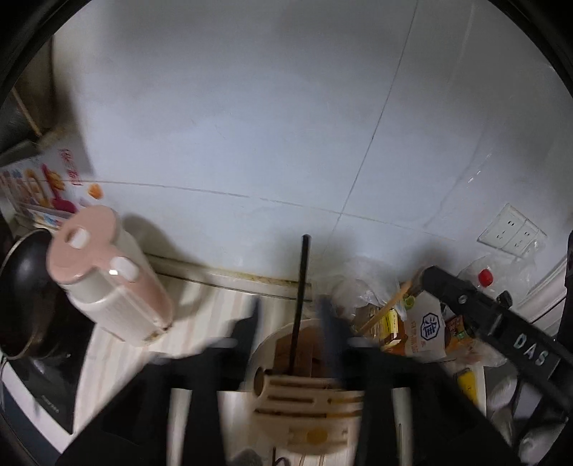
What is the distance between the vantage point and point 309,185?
0.253 metres

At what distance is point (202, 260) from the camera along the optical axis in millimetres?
391

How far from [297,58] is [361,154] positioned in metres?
0.121

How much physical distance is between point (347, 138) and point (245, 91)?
0.113m

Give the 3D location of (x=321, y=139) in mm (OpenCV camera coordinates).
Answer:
(34, -108, 205)

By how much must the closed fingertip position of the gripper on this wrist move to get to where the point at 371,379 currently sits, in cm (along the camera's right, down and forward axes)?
(2.8, 1.1, -7.0)

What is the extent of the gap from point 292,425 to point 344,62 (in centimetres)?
32.2

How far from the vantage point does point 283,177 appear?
0.247 m

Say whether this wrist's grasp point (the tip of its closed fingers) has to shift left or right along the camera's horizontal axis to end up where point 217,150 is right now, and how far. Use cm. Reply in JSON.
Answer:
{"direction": "left", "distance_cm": 8.0}

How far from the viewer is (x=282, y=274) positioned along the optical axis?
404 millimetres

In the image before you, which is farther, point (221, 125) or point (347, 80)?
point (221, 125)

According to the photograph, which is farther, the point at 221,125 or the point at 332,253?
the point at 332,253

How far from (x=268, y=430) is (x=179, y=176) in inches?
11.70

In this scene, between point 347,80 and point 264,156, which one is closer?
point 347,80

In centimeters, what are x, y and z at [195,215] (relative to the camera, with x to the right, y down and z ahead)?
(-13.8, -4.3, 30.1)

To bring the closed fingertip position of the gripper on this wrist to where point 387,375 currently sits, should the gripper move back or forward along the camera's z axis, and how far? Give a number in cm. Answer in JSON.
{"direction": "back", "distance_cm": 6.9}

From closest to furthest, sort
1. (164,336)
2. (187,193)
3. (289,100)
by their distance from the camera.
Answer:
(289,100) < (187,193) < (164,336)

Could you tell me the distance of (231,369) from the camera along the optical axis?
0.237 feet

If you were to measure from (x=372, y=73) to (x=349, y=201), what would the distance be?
0.521ft

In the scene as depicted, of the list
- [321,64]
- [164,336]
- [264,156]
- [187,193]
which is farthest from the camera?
[164,336]

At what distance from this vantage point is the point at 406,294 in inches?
11.87

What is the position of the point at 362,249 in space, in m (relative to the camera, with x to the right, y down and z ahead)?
(0.117, 0.008, 0.335)

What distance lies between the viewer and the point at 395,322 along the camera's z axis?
0.936 feet

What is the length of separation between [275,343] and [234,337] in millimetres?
118

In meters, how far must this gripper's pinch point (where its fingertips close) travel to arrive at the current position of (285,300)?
0.317

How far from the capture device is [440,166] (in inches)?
8.08

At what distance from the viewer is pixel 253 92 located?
16.9cm
